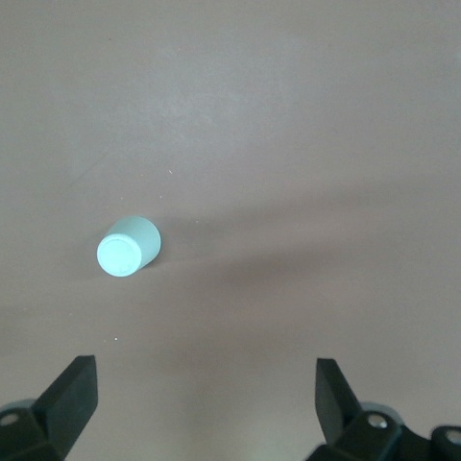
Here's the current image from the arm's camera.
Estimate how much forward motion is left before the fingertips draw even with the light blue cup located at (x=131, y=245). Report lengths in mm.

298

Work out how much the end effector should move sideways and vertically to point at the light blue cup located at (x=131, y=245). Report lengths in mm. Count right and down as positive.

[-114, -9]

